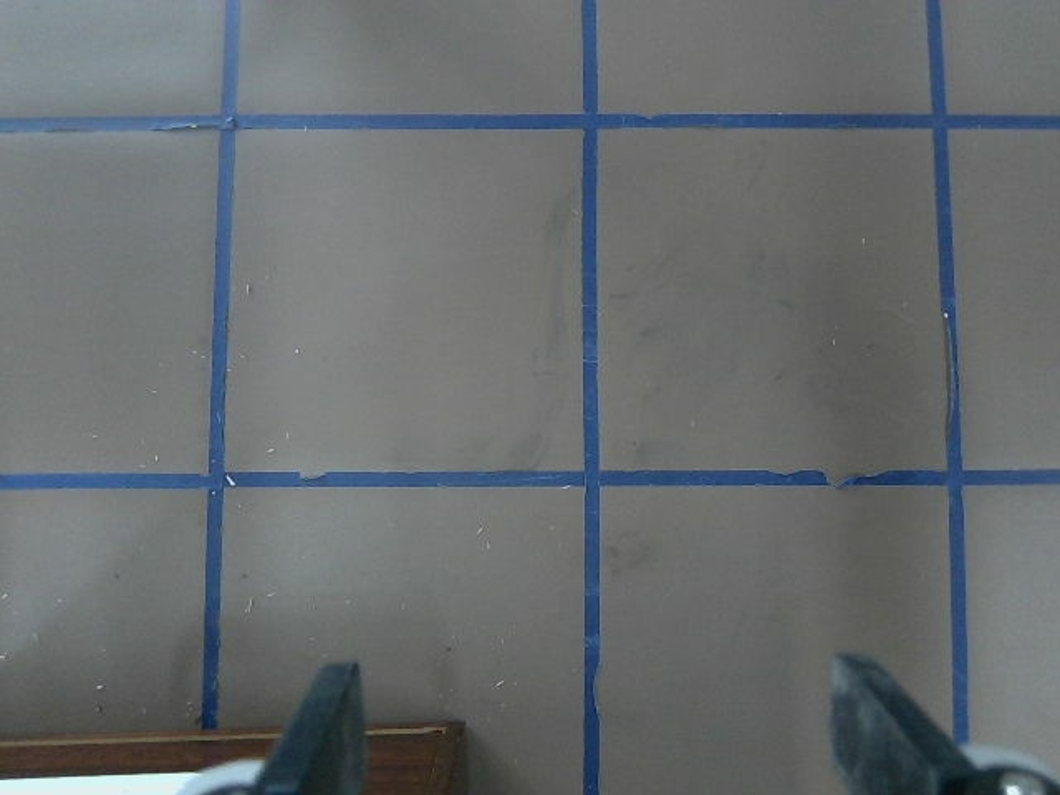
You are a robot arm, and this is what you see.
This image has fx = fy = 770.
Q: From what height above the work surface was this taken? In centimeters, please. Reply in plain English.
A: It's 50.1 cm up.
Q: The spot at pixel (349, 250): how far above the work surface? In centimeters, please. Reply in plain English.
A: Its height is 0.0 cm.
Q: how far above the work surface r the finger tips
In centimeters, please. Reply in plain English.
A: The tips are 33.8 cm up.
